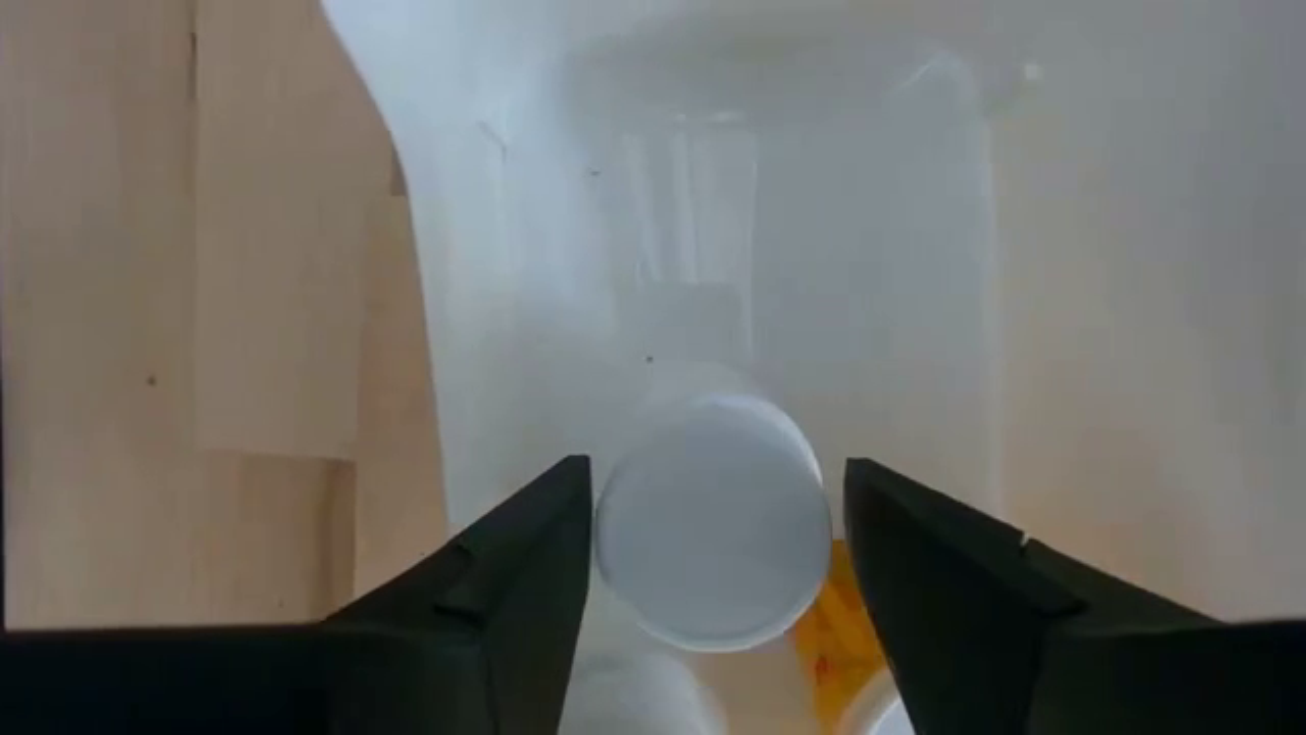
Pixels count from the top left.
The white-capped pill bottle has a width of 33 mm.
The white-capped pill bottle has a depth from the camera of 92 mm.
